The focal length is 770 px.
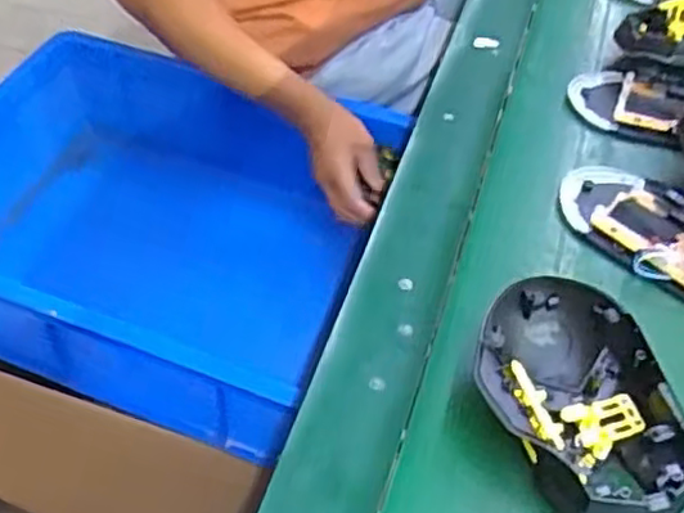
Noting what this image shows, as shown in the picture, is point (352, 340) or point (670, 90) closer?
point (352, 340)

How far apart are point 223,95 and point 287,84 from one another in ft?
0.31

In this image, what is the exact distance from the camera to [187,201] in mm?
928

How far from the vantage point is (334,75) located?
2.916 feet

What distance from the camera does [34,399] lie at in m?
0.76

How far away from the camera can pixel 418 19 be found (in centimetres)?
91.4

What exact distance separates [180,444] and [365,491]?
0.43 metres

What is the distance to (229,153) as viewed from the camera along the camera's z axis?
895 mm

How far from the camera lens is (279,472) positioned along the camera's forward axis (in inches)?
13.78

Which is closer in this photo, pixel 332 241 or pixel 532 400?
pixel 532 400

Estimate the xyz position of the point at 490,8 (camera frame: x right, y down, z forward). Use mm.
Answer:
(108, -185, 629)

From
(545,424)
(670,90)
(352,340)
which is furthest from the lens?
(670,90)

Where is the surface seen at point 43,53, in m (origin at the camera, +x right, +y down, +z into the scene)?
(-0.362, -0.242, 0.920)

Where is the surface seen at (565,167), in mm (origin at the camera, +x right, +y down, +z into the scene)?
(133, -52, 500)

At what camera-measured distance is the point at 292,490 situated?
344mm

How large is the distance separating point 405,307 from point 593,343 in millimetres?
94

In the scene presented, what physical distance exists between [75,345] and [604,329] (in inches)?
19.09

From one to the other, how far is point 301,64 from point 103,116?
249 mm

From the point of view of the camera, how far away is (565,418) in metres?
0.35

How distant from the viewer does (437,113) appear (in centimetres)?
53.8

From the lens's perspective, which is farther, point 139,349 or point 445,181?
point 139,349

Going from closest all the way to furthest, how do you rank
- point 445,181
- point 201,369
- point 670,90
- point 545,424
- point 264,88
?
point 545,424 → point 445,181 → point 670,90 → point 201,369 → point 264,88

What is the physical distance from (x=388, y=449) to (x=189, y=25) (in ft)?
1.79
